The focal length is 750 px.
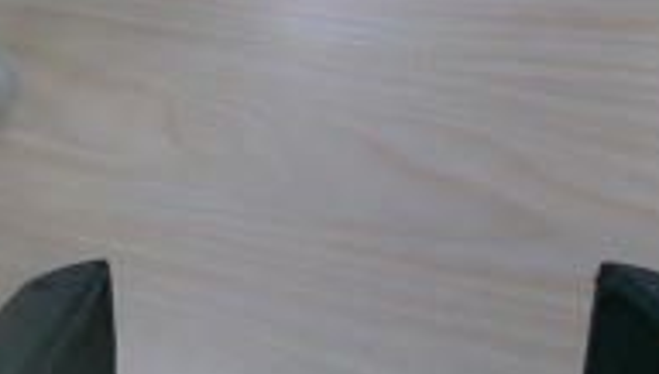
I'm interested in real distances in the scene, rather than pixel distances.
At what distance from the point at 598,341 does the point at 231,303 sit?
0.10 metres

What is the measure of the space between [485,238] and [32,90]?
0.536 ft

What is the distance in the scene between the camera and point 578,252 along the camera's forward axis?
0.574 feet

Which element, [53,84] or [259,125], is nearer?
[259,125]

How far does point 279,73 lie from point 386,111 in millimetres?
40

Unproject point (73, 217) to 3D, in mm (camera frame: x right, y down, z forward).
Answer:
(-73, 9, 208)

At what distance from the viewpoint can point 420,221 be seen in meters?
0.19

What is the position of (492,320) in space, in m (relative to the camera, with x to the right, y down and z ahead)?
(0.036, 0.030, 0.166)

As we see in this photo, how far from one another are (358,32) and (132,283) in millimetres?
111

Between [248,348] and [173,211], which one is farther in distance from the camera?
[173,211]

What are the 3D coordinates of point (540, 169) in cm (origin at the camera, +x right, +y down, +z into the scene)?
(5.3, -0.4, 19.4)

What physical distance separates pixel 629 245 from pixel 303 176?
0.08m

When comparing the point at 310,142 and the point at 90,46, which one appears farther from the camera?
the point at 90,46

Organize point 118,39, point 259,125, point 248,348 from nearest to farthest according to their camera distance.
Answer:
point 248,348, point 259,125, point 118,39

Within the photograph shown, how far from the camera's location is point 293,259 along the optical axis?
18.6 centimetres

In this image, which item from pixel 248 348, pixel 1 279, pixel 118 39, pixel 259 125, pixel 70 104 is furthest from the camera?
pixel 118 39

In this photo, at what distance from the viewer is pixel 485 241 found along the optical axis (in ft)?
0.59

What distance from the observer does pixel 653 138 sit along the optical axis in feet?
0.64

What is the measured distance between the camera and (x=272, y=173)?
20.8 centimetres

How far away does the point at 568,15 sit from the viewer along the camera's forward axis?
236 millimetres

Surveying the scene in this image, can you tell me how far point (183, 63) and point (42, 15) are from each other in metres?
0.08

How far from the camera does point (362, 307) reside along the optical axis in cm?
17.3

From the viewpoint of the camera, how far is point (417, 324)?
0.550 feet
